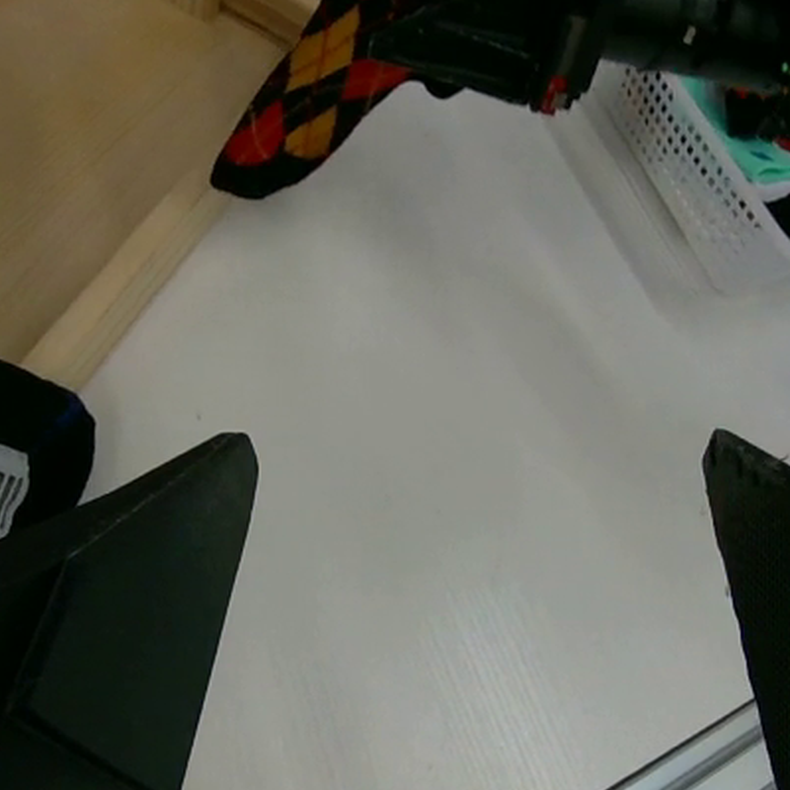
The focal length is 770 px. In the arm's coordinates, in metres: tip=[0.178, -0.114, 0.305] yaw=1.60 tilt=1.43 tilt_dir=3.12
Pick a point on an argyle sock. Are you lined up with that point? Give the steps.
Argyle sock: pixel (360, 36)
Going straight down, the gripper lands at: (274, 679)
Error right in the picture ≈ -0.017 m, after correcting for the viewing angle (in raw pixels, the point is right of the landing spot)
Error up in the picture ≈ 0.260 m
Picture right, in the arm's axes = (cos(yaw), sin(yaw)) = (cos(1.60), sin(1.60)) = (-0.029, 1.000)
Picture up, in the arm's axes = (-sin(yaw), cos(yaw)) = (-1.000, -0.029)
Move = error right × picture right + error up × picture up = -0.017 × (-0.029, 1.000) + 0.260 × (-1.000, -0.029) = (-0.260, -0.025) m
Target = tip + move = (0.178, -0.114) + (-0.260, -0.025) = (-0.082, -0.139) m
Distance to move = √((-0.260)² + (-0.025)²) = 0.261 m
Lined up (within 0.02 m)? 0.261 ≥ 0.02, so no
